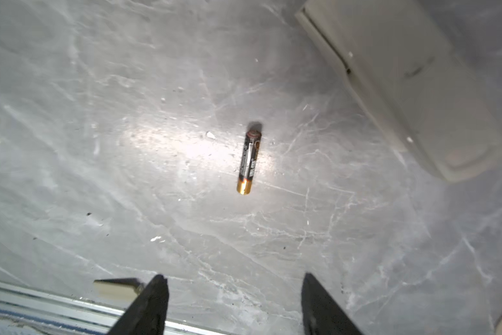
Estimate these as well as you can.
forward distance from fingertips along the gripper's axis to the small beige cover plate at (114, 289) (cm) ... 9.4
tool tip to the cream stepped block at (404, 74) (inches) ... 4.2
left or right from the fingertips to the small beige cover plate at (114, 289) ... left
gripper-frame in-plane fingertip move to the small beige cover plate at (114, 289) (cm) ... 13.0 left; 13.9 down
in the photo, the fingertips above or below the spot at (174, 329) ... above
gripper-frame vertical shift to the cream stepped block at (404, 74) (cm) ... 7.8 up
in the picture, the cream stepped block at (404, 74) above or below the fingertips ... above
